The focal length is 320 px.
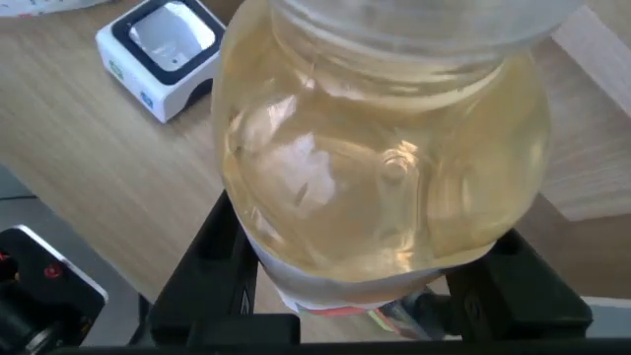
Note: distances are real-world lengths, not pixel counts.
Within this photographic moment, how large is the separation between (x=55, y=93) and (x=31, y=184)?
0.327 feet

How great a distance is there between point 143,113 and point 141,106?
10 millimetres

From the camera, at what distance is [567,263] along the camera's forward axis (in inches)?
16.30

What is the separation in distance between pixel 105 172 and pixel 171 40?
5.96 inches

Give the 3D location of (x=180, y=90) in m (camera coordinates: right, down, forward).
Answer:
(-0.143, -0.094, 0.347)

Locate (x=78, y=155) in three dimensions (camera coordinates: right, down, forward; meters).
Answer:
(-0.241, -0.023, 0.328)

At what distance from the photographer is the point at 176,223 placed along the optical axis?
1.121ft

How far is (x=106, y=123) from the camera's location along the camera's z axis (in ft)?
1.13

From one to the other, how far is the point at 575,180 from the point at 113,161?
1.913 ft

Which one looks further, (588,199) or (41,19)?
(588,199)

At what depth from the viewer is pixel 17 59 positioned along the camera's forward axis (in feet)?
1.09

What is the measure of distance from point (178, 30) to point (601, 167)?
1.748ft

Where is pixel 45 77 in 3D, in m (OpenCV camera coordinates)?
(-0.282, -0.105, 0.338)

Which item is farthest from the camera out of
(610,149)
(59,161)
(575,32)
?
(610,149)

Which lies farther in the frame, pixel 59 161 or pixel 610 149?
pixel 610 149

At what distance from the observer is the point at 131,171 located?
34.1cm

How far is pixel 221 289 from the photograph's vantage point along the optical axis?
0.08 metres

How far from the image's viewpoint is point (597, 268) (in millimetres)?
382

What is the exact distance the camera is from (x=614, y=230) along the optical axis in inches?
15.71

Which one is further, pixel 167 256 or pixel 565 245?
pixel 565 245

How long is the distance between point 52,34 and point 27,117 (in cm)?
10.2

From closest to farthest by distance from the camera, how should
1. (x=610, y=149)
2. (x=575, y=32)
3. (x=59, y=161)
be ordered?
(x=575, y=32) → (x=59, y=161) → (x=610, y=149)

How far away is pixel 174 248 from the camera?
0.33 meters
